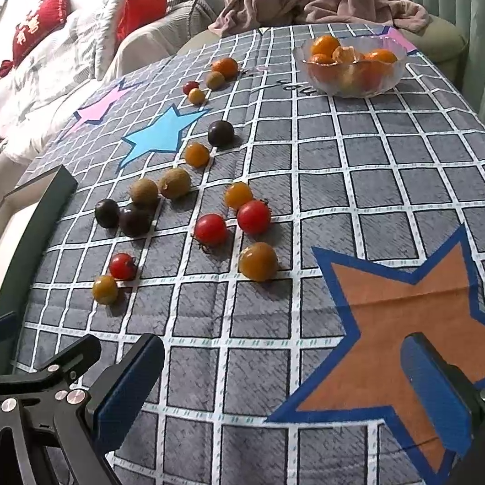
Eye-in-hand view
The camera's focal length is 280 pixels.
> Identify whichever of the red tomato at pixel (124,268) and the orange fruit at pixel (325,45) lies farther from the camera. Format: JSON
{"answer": "orange fruit"}
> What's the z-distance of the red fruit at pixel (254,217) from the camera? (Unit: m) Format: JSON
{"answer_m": 0.176}
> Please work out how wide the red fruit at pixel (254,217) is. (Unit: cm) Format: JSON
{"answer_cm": 2.2}
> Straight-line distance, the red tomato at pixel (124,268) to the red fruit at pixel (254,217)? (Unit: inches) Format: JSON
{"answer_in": 3.9}
